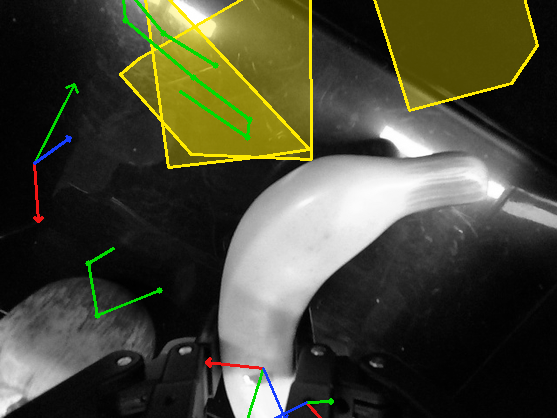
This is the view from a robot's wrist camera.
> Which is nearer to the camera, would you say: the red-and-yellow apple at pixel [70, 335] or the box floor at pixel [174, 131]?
the red-and-yellow apple
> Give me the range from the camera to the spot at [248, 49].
approximately 14.7 cm
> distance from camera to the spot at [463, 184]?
approximately 11.3 cm
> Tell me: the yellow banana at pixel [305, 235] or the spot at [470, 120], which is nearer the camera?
the yellow banana at pixel [305, 235]
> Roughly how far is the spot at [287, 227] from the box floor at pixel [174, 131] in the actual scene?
approximately 8.0 cm
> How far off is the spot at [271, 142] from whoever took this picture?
approximately 15.7 cm
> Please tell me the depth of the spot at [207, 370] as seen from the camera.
approximately 12.3 cm
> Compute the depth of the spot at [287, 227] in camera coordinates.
approximately 11.4 cm
